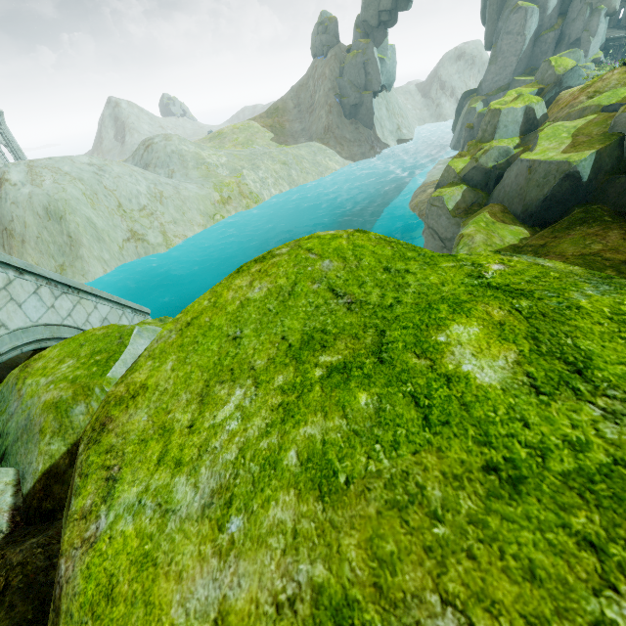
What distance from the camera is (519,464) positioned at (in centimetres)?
70

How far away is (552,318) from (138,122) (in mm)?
90495

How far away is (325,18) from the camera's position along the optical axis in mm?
49719

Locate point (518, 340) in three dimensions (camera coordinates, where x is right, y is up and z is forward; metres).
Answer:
(0.61, -0.08, 0.93)

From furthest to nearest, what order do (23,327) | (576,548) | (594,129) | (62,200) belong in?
(62,200) → (594,129) → (23,327) → (576,548)

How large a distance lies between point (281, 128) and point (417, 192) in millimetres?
32409

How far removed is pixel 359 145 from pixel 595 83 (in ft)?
119

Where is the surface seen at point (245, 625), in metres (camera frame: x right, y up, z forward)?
(-0.15, -0.68, 0.68)

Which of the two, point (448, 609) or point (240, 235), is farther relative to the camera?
point (240, 235)

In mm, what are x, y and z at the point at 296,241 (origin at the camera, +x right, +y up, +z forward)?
(-116, 517, 2250)

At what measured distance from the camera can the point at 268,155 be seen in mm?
41562

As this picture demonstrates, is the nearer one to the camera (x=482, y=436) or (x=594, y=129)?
(x=482, y=436)

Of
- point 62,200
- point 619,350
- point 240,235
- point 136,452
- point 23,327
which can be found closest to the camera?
point 619,350

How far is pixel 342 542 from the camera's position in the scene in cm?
71

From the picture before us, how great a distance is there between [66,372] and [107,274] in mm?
27449

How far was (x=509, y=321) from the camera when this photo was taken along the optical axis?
1.00 m

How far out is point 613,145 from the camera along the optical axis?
1297 centimetres

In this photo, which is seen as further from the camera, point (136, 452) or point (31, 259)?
point (31, 259)

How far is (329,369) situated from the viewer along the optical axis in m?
1.13

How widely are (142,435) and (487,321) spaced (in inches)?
56.2

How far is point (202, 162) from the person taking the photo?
124 ft

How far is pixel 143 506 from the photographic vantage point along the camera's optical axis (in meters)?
1.03

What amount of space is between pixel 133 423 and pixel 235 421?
0.59 meters
